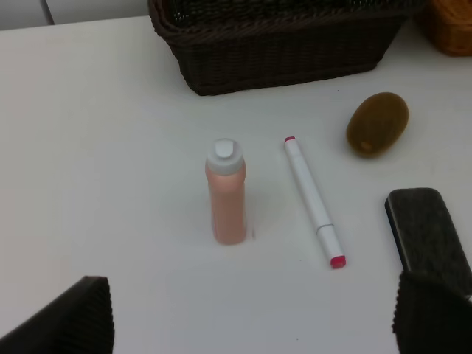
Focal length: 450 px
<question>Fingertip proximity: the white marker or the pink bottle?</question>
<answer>the pink bottle</answer>
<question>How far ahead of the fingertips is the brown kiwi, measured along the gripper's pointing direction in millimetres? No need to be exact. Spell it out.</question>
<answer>three hundred forty-five millimetres</answer>
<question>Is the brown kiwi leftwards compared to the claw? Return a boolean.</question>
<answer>false</answer>
